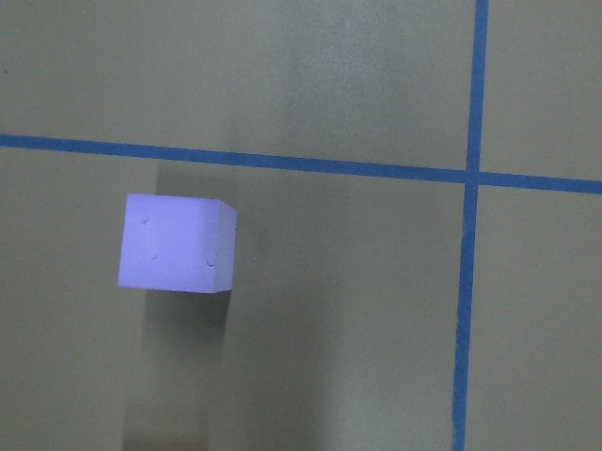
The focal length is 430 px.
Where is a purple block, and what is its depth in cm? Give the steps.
Pixel: (179, 239)
Endpoints: (174, 291), (181, 197)
Apparent span = √((181 − 174)² + (291 − 197)²) = 94 px
Real span ≈ 6.3 cm
Distance from the camera = focal length × real span ÷ apparent span = 430 × 6.3 ÷ 94 = 28.8 cm
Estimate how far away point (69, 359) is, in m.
0.369
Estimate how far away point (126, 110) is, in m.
0.385
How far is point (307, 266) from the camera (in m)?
0.362
